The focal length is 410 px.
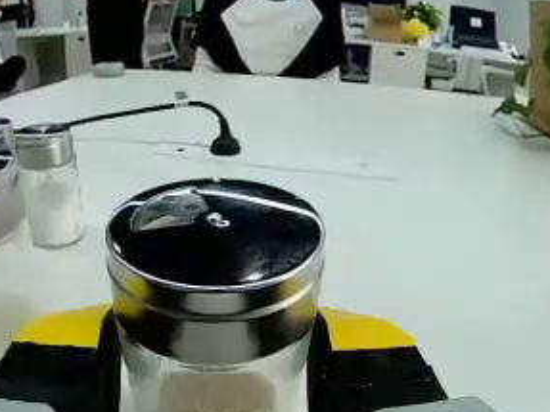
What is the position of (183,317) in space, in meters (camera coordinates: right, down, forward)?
(-0.018, 0.023, 0.078)

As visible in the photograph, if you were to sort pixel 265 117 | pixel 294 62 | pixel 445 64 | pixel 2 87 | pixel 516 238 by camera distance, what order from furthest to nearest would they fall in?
pixel 445 64 → pixel 2 87 → pixel 294 62 → pixel 265 117 → pixel 516 238

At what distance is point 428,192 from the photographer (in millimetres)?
406

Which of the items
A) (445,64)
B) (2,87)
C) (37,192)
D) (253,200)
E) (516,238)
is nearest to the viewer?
(253,200)

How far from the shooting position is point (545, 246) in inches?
12.07

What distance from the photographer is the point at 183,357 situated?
0.08m

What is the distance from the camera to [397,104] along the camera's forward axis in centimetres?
78.3

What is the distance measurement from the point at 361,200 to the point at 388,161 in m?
0.12

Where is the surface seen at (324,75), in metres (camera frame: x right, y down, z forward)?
(0.151, -0.371, 1.123)

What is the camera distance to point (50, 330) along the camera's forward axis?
85mm

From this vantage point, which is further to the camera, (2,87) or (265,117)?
(2,87)

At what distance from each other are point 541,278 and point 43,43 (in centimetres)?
399.5

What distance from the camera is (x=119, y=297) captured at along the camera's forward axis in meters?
0.09

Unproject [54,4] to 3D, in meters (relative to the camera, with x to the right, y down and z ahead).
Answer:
(-3.095, -2.785, 4.576)

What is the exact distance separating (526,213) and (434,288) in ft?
0.60

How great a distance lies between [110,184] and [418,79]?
2496 millimetres

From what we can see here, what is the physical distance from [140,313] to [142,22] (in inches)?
100.31

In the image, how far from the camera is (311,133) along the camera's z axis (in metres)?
0.57

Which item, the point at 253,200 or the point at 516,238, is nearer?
the point at 253,200

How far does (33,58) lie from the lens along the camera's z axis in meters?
3.10

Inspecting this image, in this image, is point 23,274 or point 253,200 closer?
point 253,200

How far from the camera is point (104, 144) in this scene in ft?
1.59

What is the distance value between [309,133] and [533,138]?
1.383 ft
